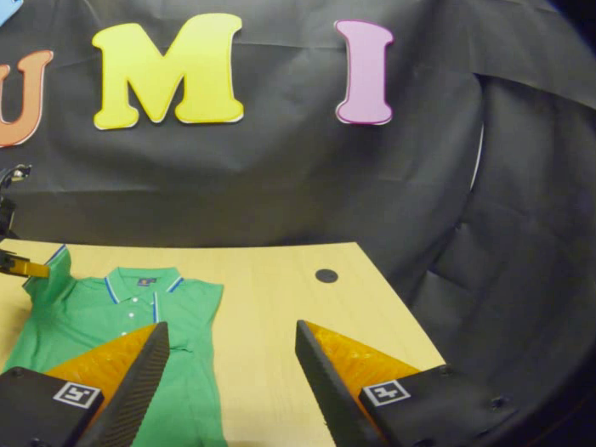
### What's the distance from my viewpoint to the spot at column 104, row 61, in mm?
385

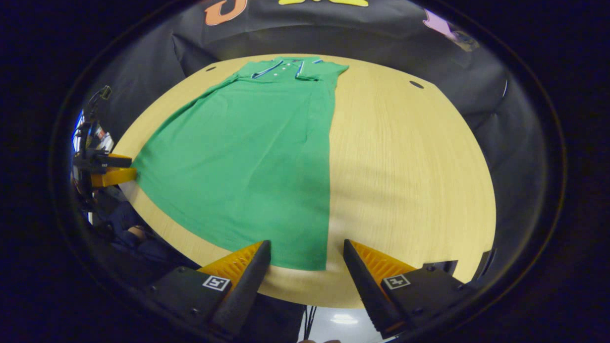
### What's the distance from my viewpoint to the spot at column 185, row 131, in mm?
231

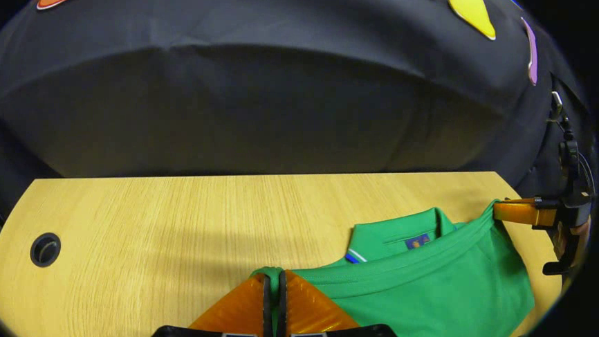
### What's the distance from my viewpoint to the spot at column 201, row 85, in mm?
193

